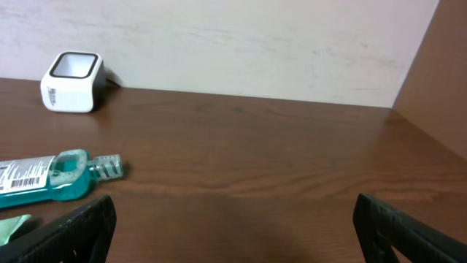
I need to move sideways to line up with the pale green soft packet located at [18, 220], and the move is 21.0 cm left.
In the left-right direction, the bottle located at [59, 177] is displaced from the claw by 19.4 cm left.
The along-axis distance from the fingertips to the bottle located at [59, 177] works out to 14.4 cm.
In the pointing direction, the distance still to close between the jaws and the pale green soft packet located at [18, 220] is 10.0 cm.
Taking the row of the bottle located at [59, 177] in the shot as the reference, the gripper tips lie below it.
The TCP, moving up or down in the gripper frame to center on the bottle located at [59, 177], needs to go 8.6 cm down.
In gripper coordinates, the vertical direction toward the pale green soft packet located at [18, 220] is down.
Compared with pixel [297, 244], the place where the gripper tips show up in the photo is higher.
